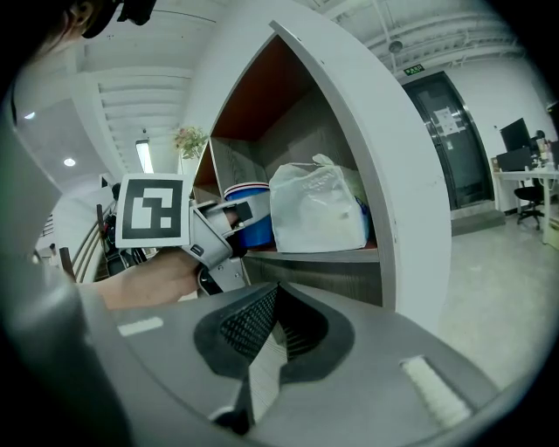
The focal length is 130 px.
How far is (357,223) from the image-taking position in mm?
94

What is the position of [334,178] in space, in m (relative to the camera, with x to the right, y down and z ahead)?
(0.044, -0.034, 0.098)

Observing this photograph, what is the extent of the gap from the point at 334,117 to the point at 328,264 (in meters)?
0.293

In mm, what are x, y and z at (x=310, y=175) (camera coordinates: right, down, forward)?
(27, -40, 110)

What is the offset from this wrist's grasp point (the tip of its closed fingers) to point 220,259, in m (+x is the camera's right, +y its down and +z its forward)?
(-0.053, -0.014, 0.016)

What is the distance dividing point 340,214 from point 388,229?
3.8 centimetres

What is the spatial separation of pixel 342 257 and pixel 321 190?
0.060 meters

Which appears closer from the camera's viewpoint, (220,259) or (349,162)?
(220,259)

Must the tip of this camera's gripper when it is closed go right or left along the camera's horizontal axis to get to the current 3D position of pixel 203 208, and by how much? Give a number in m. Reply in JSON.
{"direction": "left", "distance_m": 0.069}

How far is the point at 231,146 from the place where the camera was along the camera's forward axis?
29.3 centimetres

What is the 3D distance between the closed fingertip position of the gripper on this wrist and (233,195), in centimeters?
12.8

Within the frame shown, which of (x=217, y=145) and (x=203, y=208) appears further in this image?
(x=217, y=145)

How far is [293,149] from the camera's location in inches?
10.59

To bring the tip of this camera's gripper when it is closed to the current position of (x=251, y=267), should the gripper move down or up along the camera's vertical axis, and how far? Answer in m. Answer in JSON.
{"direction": "down", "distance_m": 0.050}

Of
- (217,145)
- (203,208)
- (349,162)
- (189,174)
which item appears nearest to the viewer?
(203,208)

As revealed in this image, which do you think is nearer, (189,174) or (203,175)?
(203,175)

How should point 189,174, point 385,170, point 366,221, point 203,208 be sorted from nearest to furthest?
1. point 366,221
2. point 203,208
3. point 385,170
4. point 189,174

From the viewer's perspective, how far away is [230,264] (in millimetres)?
145

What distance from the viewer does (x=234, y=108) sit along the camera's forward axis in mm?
206

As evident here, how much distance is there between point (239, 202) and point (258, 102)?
0.738 feet

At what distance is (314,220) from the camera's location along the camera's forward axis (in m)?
0.119

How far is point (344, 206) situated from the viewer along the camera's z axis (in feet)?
0.322

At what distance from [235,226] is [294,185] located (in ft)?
0.255

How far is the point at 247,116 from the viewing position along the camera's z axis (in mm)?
239

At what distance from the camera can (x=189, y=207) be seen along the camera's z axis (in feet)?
0.348

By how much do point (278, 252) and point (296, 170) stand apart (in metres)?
0.101

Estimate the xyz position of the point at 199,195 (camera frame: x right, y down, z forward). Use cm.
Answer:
(-34.3, -10.8, 50.8)
